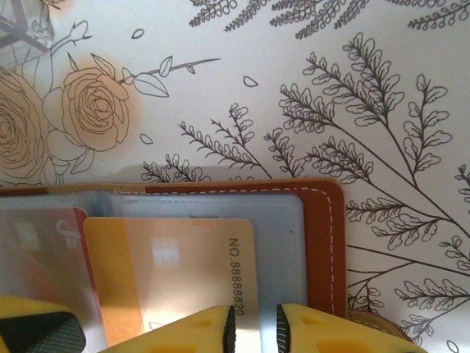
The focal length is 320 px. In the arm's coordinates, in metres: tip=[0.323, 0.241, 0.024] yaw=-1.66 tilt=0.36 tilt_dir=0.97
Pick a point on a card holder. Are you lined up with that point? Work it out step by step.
Card holder: at (326, 246)
Going straight down, the gripper lands at: (258, 315)
Gap right in the image ≈ 0.018 m
Gap up in the image ≈ 0.022 m
Image right, in the arm's axes = (cos(yaw), sin(yaw)) = (cos(-1.66), sin(-1.66)) = (-0.089, -0.996)
Image up, in the arm's axes = (-sin(yaw), cos(yaw)) = (0.996, -0.089)
Move = gap right × image right + gap up × image up = 0.018 × (-0.089, -0.996) + 0.022 × (0.996, -0.089) = (0.020, -0.020) m
New position = tip + move = (0.323, 0.241) + (0.020, -0.020) = (0.343, 0.221) m
Length of the move = √(0.020² + (-0.020)²) = 0.028 m
Lined up (within 0.02 m)? 0.028 ≥ 0.02, so no
